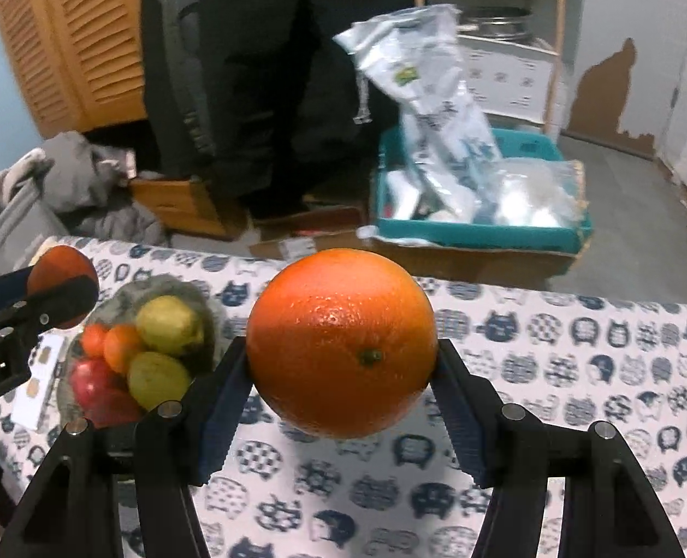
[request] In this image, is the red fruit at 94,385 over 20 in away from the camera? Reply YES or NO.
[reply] NO
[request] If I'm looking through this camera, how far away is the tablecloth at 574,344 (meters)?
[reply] The depth is 0.301 m.
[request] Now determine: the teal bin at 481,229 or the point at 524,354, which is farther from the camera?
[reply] The teal bin at 481,229 is further.
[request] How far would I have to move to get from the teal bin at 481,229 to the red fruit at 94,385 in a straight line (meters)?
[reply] Estimated: 0.526 m.
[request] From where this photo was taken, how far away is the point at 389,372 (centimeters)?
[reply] It's roughly 9.2 cm from the lens.
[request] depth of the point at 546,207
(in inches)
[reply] Close to 17.9 in.
